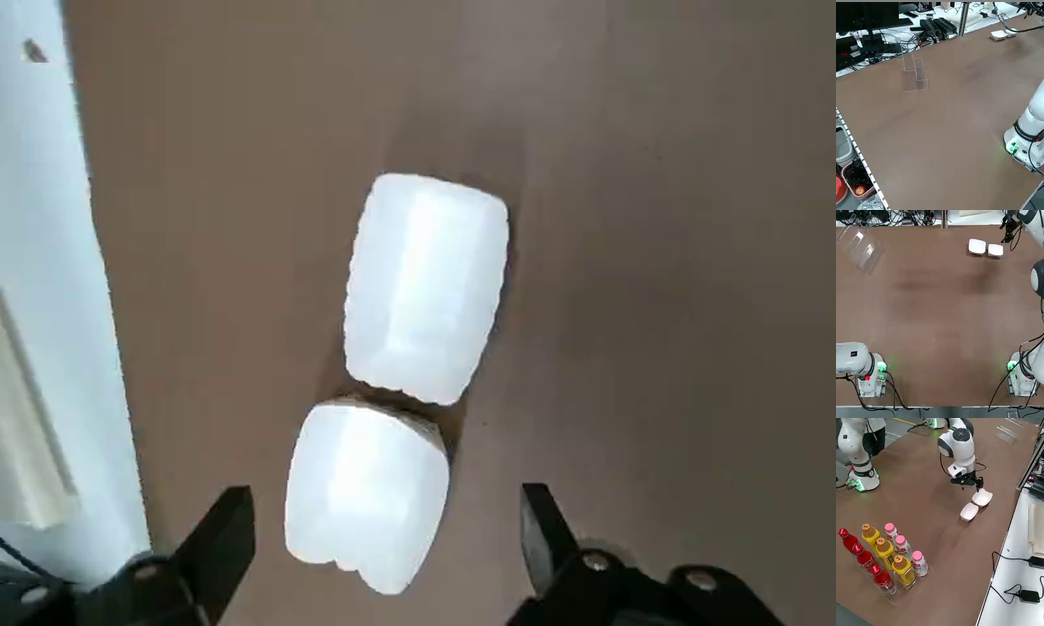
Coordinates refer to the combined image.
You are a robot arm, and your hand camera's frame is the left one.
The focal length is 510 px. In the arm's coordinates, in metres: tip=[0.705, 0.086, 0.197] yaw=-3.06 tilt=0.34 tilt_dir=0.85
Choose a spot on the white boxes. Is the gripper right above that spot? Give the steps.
White boxes: at (426, 287)
Where the gripper would land: (469, 325)
Offset right in the image ≈ -0.023 m
Offset up in the image ≈ 0.022 m
Image right, in the arm's axes = (cos(yaw), sin(yaw)) = (cos(-3.06), sin(-3.06)) = (-0.997, -0.082)
Image up, in the arm's axes = (-sin(yaw), cos(yaw)) = (0.082, -0.997)
Move = offset right · image right + offset up · image up = -0.023 · (-0.997, -0.082) + 0.022 · (0.082, -0.997) = (0.025, -0.020) m
Target = tip + move = (0.705, 0.086) + (0.025, -0.020) = (0.730, 0.066) m
Length of the move = √(0.025² + (-0.020)²) = 0.032 m
Lined up (within 0.02 m)? 0.032 ≥ 0.02, so no
